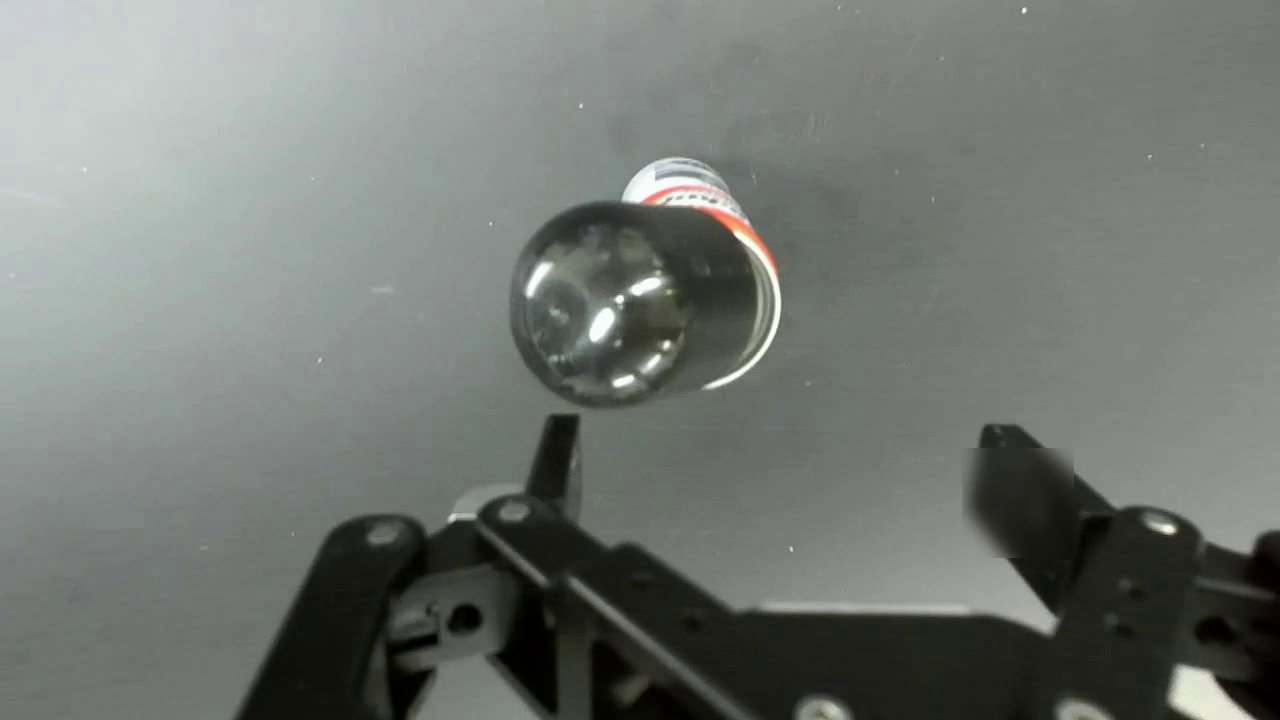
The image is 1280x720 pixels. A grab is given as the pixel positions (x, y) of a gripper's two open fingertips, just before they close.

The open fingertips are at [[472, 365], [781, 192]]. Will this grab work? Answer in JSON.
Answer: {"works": true}

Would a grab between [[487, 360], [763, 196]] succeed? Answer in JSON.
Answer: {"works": true}

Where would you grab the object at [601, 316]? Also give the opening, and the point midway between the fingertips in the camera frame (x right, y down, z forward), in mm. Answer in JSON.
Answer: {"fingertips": [[639, 408], [700, 163]], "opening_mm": 63, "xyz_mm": [6, -17, 177]}

